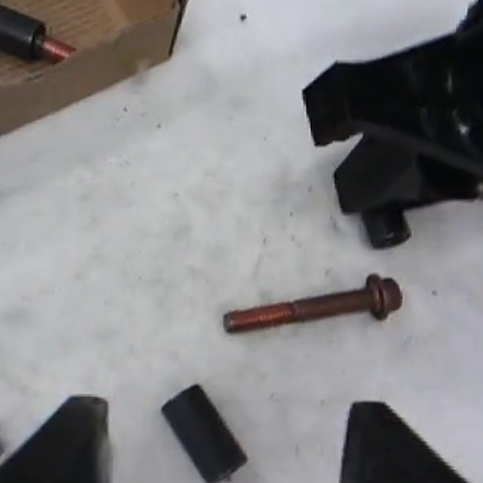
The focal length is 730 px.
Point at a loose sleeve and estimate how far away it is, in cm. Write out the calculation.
Position in the image: (205, 437)
Edge pixels: (177, 393), (229, 475)
Apparent span = sqrt((229 - 177)^2 + (475 - 393)^2) = 97 px
True span ≈ 3.4 cm
Distance = focal length * true span / apparent span = 730 * 3.4 / 97 = 25.6 cm
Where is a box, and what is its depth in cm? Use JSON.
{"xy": [11, 95], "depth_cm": 29.7}
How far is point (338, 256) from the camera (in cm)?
32.5
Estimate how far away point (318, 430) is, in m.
0.289
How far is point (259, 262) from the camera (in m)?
0.317
